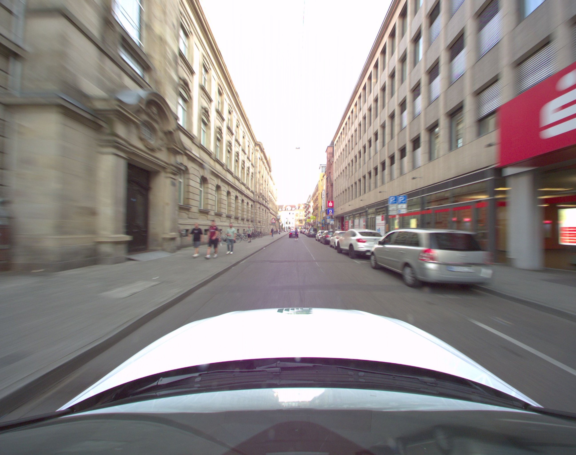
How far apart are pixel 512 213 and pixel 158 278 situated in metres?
12.4

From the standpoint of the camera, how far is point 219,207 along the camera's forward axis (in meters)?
22.0

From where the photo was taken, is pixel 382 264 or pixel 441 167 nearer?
pixel 382 264

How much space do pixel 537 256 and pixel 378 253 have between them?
6.20 metres

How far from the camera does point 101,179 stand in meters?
7.54

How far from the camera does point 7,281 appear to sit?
17.5 feet

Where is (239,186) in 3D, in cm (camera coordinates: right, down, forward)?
(-722, -528, 2932)

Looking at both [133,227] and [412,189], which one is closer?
[133,227]

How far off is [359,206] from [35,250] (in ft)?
82.4

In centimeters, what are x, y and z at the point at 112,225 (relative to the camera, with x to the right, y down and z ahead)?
(-629, -1, 756)

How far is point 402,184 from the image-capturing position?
15670 millimetres

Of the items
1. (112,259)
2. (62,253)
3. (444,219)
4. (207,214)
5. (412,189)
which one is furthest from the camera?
(207,214)

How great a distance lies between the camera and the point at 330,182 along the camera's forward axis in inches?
1787

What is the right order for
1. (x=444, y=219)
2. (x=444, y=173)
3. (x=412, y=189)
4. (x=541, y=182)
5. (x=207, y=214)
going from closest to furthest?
(x=541, y=182)
(x=444, y=173)
(x=444, y=219)
(x=412, y=189)
(x=207, y=214)

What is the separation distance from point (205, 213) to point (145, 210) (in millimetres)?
7656

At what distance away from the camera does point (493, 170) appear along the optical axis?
8.75 metres

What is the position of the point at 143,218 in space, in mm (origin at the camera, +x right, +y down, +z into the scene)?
(-7179, -368, 10399)

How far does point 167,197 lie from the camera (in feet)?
35.9

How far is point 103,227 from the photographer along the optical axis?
7.57 metres

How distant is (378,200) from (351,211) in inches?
374

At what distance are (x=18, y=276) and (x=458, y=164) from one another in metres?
16.5

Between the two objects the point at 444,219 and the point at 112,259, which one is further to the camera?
the point at 444,219

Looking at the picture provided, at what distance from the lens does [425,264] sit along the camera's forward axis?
5.27 m
